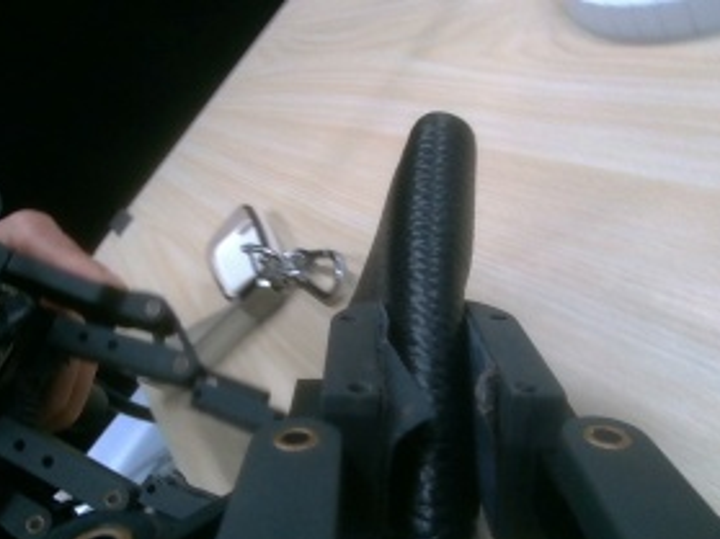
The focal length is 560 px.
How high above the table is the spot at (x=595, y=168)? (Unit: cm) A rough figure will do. Roughly 0cm
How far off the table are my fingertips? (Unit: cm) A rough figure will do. Roughly 6cm
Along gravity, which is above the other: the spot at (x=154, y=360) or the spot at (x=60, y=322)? The spot at (x=60, y=322)
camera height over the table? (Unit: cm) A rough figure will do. Roughly 14cm
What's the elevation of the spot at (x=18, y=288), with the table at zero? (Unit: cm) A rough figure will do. Roughly 10cm
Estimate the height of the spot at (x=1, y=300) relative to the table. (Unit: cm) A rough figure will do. Roughly 10cm
